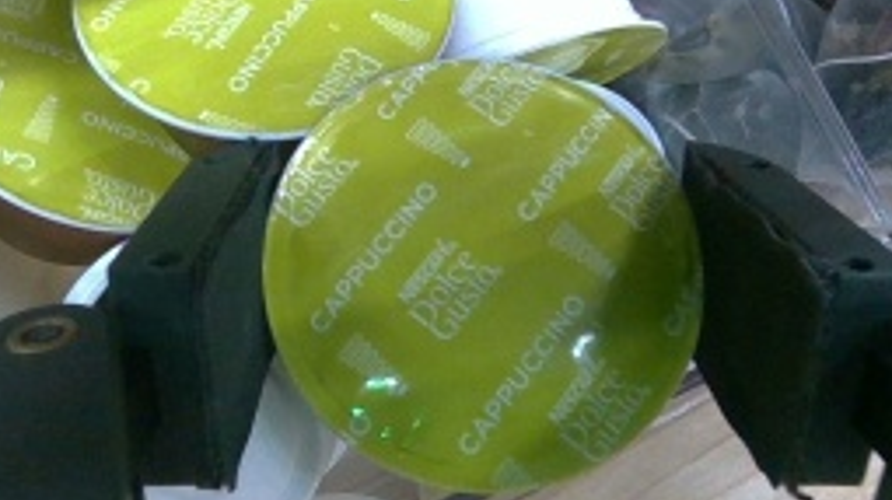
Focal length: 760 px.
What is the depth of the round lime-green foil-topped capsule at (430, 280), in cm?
8.4
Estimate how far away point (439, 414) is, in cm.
7.8
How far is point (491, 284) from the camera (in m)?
0.081
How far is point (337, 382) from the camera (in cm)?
7.8
